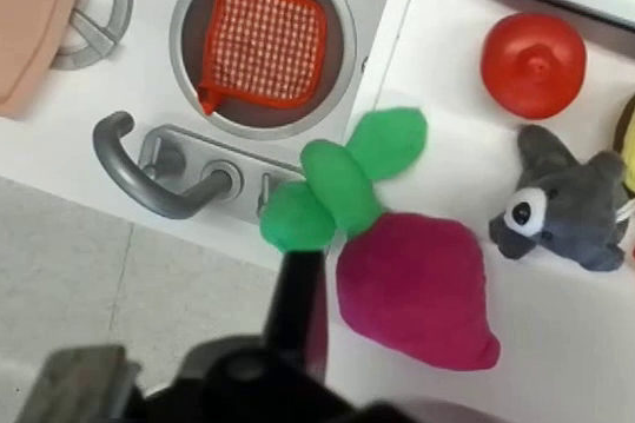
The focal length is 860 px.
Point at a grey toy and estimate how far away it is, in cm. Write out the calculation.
Pixel: (569, 207)
Edge pixels: (517, 190), (627, 226)
Size in the image = sqrt((627 - 517)**2 + (226 - 190)**2) = 116 px
Physical size ~ 4.2 cm
Depth = focal length * physical size / size in the image = 860 * 4.2 / 116 = 31.1 cm
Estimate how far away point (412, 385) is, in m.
0.389
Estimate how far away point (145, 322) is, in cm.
131.3
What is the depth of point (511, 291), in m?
0.378
